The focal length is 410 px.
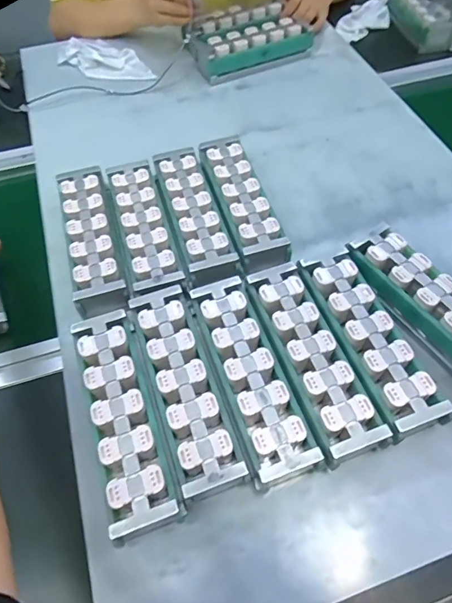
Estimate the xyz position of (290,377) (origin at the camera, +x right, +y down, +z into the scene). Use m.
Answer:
(0.058, 0.068, 0.376)

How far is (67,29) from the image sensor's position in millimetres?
799

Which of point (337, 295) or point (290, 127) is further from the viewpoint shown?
point (290, 127)

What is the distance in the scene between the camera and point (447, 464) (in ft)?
1.230

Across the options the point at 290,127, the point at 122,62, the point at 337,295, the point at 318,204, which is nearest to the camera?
the point at 337,295

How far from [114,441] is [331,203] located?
1.253 ft

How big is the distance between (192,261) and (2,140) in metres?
0.458

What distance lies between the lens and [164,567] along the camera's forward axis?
33.7 cm

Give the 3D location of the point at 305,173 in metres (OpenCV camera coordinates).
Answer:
(0.108, -0.174, 0.560)

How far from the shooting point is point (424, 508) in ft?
1.172

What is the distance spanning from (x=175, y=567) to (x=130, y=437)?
11.0 centimetres

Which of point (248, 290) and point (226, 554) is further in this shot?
point (248, 290)

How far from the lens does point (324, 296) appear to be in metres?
0.422

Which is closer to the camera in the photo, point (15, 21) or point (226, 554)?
point (226, 554)

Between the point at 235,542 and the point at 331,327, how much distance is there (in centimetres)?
20.6

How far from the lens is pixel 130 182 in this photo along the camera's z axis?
0.499 meters

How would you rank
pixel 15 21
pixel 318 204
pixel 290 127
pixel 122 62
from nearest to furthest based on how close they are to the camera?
pixel 318 204 → pixel 290 127 → pixel 122 62 → pixel 15 21

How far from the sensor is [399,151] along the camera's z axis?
1.927 ft

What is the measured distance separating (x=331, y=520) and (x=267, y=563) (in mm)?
63

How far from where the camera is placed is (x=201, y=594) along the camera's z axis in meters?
0.329

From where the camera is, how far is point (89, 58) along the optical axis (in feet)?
2.318

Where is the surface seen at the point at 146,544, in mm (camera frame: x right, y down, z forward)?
(-65, 200, 345)

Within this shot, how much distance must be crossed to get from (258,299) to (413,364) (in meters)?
0.155
